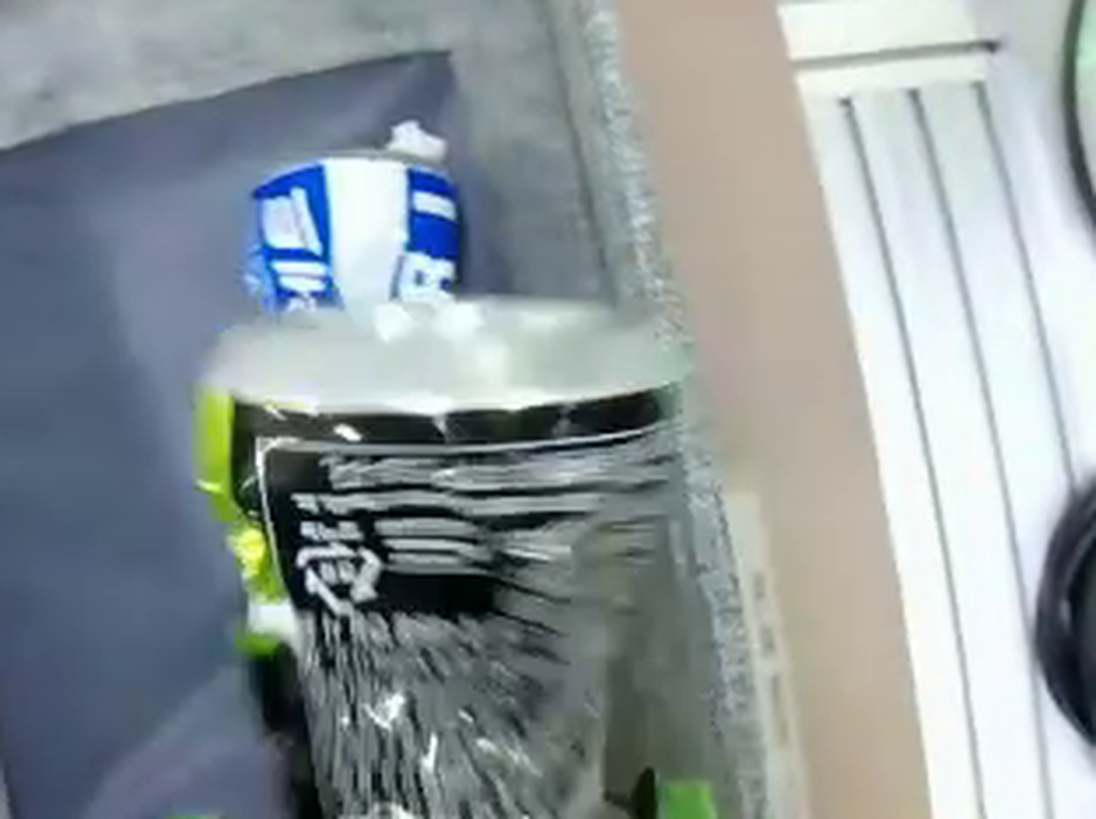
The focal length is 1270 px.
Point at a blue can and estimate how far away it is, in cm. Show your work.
Location: (355, 225)
Edges: (257, 222), (460, 213)
Size in pixels = sqrt((460 - 257)**2 + (222 - 213)**2) = 203 px
Physical size ~ 4.8 cm
Depth = focal length * physical size / size in pixels = 1270 * 4.8 / 203 = 30.0 cm
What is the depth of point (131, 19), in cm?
32.8
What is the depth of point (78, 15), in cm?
32.7
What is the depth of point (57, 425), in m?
0.339
